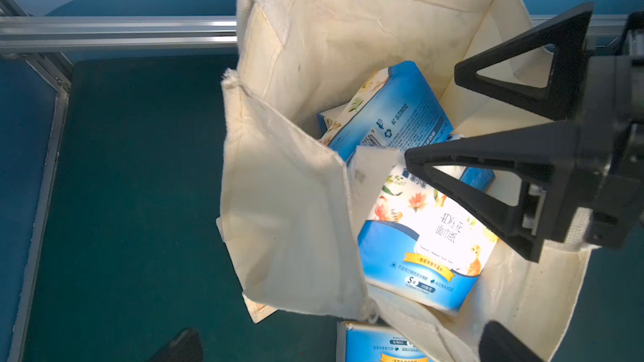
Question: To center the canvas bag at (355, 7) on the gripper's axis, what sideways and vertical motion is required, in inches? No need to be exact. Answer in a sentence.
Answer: Depth aside, aligning with the canvas bag needs a move of 1 inch right and 4 inches up.

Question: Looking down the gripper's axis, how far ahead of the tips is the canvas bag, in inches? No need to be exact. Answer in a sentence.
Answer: For the fingertips to be even with the canvas bag, the arm must advance 9 inches.

